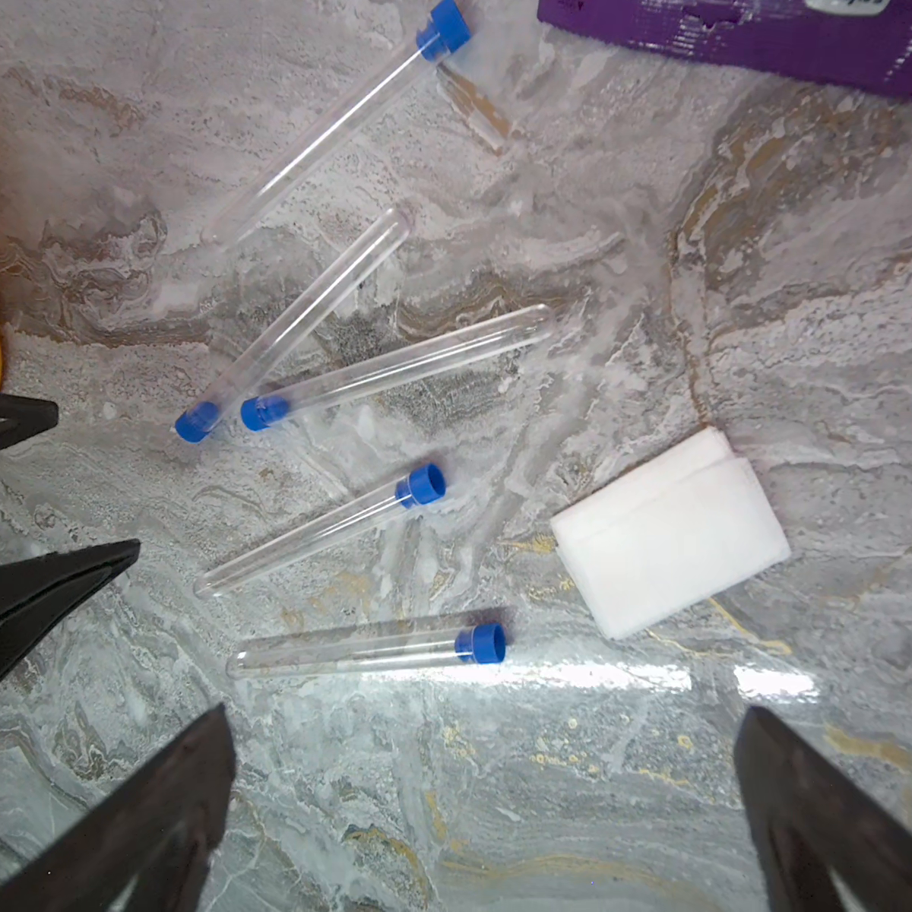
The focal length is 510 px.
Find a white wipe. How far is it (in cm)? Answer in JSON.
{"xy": [676, 533], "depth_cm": 19.7}
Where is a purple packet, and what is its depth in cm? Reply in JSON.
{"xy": [874, 45], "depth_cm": 16.2}
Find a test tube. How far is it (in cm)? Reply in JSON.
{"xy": [524, 327], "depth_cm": 21.2}
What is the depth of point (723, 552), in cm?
19.2
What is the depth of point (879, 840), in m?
0.065
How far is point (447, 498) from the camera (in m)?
0.239
